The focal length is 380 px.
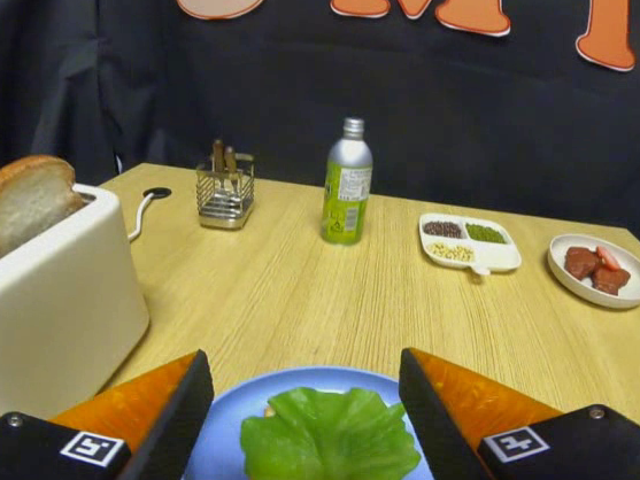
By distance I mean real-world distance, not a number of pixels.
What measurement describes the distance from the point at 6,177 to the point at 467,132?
784 mm

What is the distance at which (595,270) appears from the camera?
485mm

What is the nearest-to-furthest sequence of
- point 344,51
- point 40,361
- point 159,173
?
point 40,361 → point 344,51 → point 159,173

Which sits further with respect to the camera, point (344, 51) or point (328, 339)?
point (344, 51)

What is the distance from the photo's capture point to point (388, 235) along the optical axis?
61.8 cm

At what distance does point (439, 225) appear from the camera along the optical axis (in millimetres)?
629

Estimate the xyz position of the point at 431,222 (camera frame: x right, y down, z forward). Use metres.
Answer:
(0.195, -0.033, 0.639)

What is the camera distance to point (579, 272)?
18.97 inches

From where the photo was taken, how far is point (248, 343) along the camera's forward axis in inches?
14.47

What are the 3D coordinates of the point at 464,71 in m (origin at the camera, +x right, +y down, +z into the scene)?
(0.301, -0.385, 0.655)

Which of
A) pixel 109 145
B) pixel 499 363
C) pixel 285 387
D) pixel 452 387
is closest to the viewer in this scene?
pixel 452 387

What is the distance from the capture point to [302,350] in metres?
0.368

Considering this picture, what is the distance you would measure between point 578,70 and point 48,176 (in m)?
0.890

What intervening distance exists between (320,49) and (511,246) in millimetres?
593

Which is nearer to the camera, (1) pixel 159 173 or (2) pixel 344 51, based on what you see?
(2) pixel 344 51

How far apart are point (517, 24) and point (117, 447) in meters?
0.860

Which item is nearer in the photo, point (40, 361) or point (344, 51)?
point (40, 361)

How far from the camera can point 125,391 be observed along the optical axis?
108mm

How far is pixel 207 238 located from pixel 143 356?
26.5 cm

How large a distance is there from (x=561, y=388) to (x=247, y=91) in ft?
2.904

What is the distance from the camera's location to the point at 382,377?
0.294m

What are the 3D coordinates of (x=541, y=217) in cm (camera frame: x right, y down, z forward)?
(49.5, -4.5, 73.6)

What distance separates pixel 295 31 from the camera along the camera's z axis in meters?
0.699
